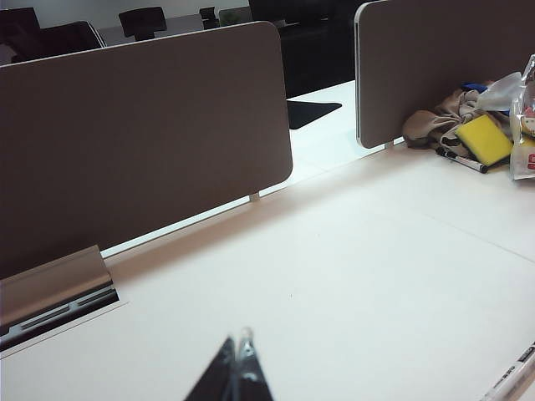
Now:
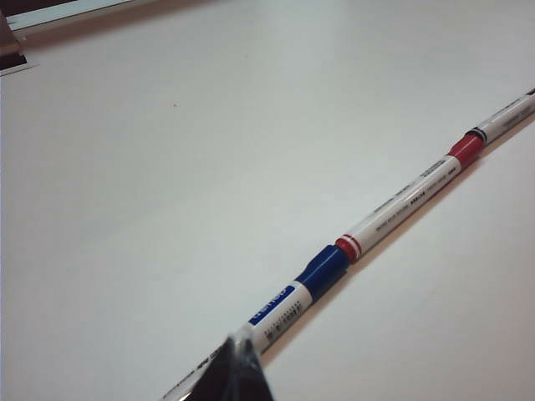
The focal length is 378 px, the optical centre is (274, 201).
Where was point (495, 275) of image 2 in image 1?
out of view
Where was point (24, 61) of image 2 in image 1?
[116, 297]
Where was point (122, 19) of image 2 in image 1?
[189, 247]
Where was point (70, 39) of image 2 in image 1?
[150, 270]
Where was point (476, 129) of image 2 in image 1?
out of view
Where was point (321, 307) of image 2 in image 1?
out of view
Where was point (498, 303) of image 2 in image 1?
out of view
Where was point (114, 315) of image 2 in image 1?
out of view
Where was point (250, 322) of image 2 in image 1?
out of view
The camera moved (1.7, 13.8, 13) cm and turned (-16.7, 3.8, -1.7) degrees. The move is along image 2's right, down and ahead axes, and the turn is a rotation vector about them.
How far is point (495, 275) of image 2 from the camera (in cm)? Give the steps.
Same point in image 1: out of view, so can't triangulate
Depth by eye ≈ 20.7 cm
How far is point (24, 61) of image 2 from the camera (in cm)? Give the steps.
Same point in image 1: (116, 297)
Lens distortion: small
With the camera's turn undone = (116, 297) rotated by (16.7, -3.8, 1.7) degrees = (89, 181)
Disparity in y = 181 - 61 = 120 px
Pixels from centre = 181 - 201 = -20 px
Depth = (focal length * move down - pixels from centre * move ahead) / disparity = (378 * 13.8 - (-20) * 13) / 120 = (5216.4 - (-260)) / 120 = 5476.4 / 120 = 45.6 cm
